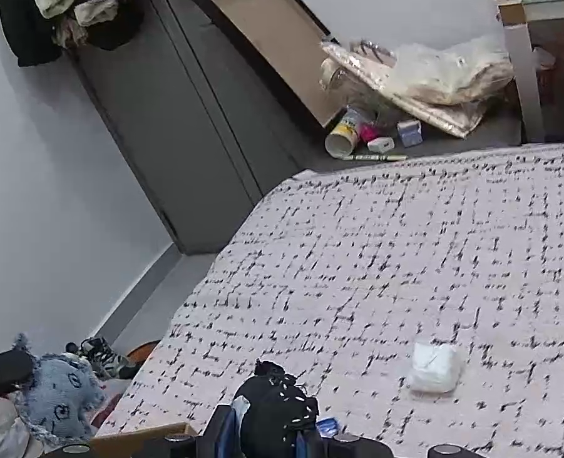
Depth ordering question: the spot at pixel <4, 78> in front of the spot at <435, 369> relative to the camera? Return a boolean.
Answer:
false
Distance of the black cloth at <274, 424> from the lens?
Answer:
119 mm
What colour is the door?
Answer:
The door is dark grey.
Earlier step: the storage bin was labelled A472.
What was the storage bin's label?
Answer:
The storage bin was labelled A472.
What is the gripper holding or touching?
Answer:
A bunched black item, seemingly cloth
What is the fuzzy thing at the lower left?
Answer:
A blue-grey soft toy
